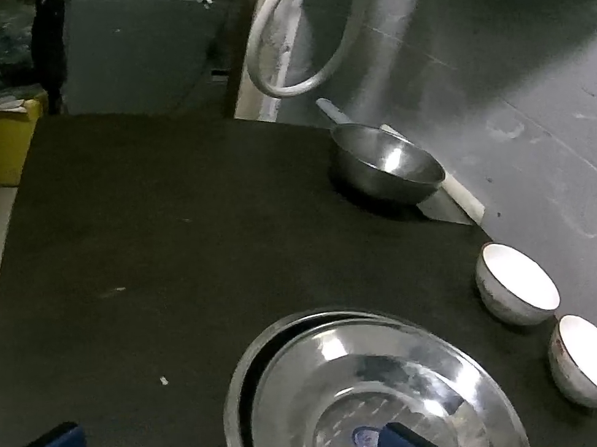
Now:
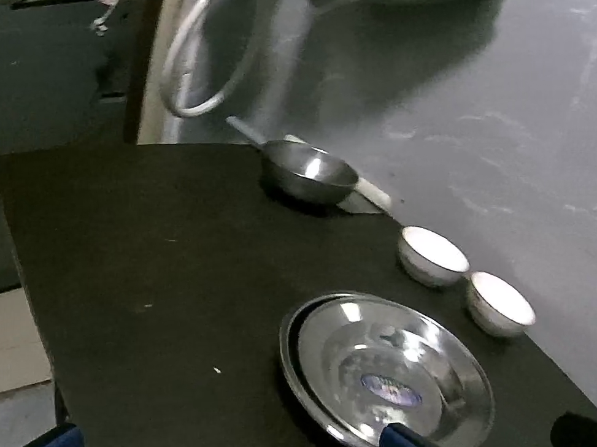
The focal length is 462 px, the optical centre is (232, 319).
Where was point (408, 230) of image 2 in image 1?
[491, 248]
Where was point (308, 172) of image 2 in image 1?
[385, 164]
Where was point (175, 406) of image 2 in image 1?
[87, 412]
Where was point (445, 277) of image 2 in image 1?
[525, 314]
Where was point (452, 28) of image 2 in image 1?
[564, 7]
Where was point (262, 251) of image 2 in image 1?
[293, 246]
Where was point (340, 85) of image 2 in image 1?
[442, 72]
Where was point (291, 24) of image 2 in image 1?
[394, 3]
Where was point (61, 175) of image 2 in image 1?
[99, 139]
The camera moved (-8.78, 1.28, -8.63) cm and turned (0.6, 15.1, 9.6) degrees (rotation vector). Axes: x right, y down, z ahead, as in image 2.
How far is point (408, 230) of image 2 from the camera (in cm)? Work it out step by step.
Same point in image 1: (491, 248)
Lens distortion: too large to triangulate
Depth ≈ 49.8 cm
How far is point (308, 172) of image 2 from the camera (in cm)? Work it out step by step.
Same point in image 1: (385, 164)
Lens distortion: too large to triangulate
Depth ≈ 57.4 cm
